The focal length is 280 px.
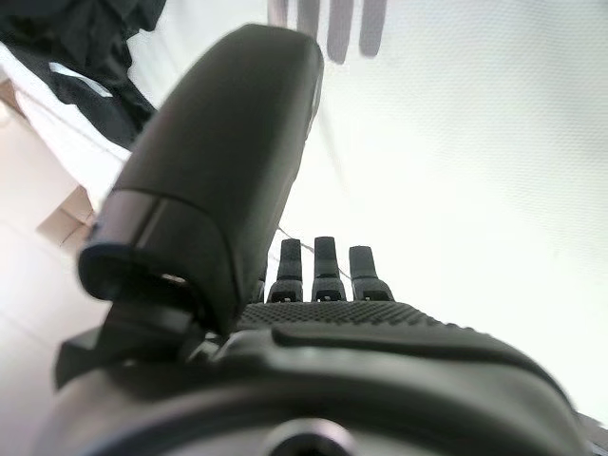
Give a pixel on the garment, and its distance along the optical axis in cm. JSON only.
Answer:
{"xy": [76, 38], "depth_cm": 33.9}

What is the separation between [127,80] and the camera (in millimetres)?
410

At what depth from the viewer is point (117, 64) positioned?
370 mm

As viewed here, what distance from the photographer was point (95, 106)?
44.4 centimetres

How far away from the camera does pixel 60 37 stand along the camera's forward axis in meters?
0.340

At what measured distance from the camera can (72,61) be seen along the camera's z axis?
1.183 ft

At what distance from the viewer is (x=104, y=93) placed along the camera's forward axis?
415 millimetres

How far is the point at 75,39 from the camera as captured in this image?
340 millimetres

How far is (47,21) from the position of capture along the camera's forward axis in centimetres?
32.8
